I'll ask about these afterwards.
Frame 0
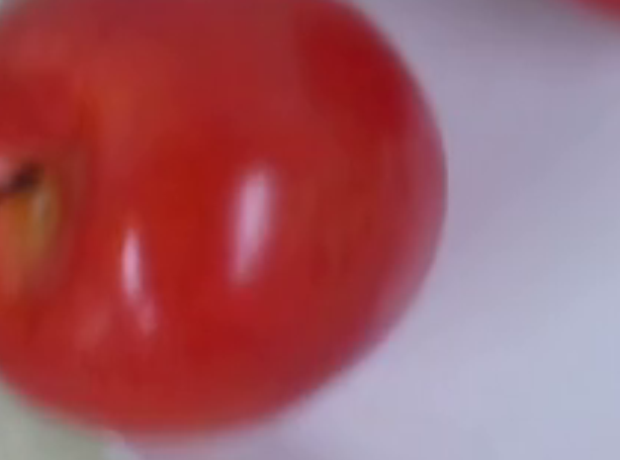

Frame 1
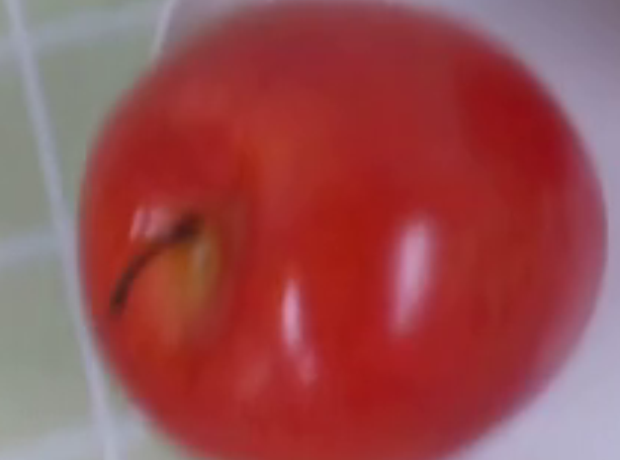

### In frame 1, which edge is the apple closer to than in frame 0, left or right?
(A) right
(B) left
A

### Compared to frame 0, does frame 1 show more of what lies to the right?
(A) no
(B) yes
A

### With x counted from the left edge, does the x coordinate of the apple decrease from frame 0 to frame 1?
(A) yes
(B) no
B

